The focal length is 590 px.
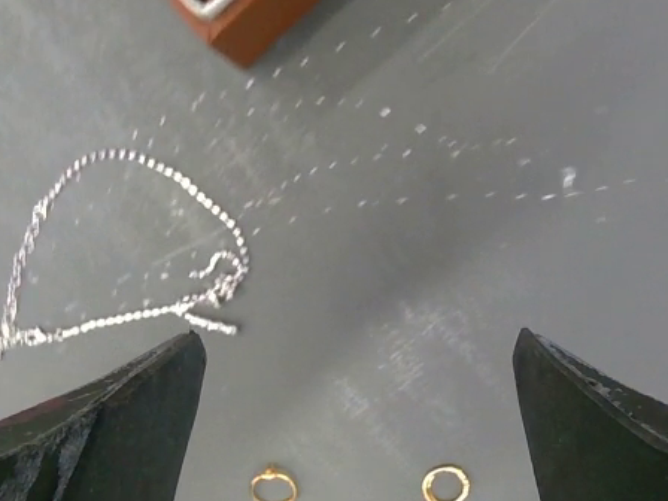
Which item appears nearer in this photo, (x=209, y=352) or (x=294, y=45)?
(x=294, y=45)

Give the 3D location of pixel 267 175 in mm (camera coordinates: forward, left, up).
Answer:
(246, 27, 31)

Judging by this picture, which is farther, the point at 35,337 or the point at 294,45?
the point at 35,337

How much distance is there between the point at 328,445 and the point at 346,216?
10.4 cm

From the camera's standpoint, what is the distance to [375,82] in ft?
0.781

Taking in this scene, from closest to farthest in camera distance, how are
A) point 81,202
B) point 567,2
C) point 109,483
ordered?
point 109,483, point 567,2, point 81,202

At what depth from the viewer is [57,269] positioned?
257 mm

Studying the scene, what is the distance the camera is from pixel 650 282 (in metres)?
0.245

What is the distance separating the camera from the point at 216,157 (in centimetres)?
24.6

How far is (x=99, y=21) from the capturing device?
240mm

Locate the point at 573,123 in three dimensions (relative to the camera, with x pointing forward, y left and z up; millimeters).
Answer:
(237, -99, 53)

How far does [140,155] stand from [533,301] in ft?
0.580

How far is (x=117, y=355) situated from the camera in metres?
0.261

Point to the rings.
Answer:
(275,488)

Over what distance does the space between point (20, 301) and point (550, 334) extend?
0.761ft

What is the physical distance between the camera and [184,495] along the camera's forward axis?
271 millimetres

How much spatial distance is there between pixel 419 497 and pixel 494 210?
13.6 cm

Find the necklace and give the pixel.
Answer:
[120,258]

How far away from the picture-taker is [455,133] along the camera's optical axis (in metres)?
0.240
